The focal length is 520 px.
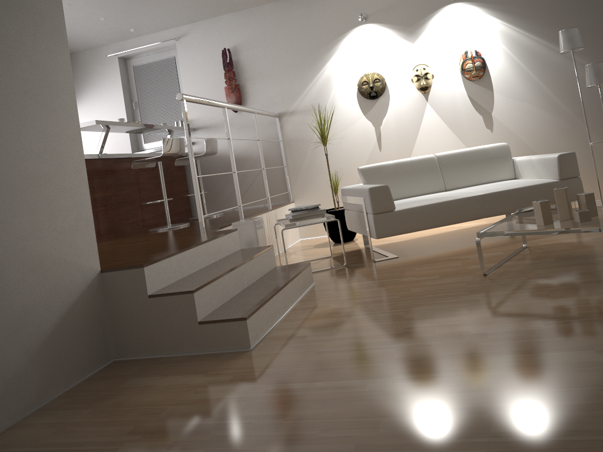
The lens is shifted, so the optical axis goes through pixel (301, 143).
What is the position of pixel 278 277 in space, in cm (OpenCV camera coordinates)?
(-14, 84, 322)

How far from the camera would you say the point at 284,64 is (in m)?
6.03

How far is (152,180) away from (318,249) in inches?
77.0

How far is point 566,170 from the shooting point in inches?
163

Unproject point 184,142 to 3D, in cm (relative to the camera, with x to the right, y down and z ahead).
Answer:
(-116, -1, 508)

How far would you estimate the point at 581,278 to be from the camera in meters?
2.66

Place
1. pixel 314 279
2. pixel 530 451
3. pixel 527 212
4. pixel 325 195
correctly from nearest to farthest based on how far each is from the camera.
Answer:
1. pixel 530 451
2. pixel 527 212
3. pixel 314 279
4. pixel 325 195

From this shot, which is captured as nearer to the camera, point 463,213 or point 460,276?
point 460,276

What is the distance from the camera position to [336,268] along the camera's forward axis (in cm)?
398

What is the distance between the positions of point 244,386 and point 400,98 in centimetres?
417

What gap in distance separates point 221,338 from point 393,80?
390 cm

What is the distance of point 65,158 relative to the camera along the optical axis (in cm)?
252

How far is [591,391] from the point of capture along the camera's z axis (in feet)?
4.99

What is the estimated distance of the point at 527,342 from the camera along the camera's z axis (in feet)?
6.41

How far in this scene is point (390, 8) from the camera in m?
5.71

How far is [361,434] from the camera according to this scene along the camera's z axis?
4.90 ft

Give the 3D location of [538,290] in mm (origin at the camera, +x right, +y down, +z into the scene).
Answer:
(1184, 734, 2575)

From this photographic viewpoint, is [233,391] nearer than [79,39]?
Yes

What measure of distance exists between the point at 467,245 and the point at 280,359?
2290mm

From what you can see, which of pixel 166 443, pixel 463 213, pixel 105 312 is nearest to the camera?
pixel 166 443

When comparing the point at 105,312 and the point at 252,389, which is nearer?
the point at 252,389

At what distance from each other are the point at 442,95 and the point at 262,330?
12.3ft

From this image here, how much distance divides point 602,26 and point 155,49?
16.7ft
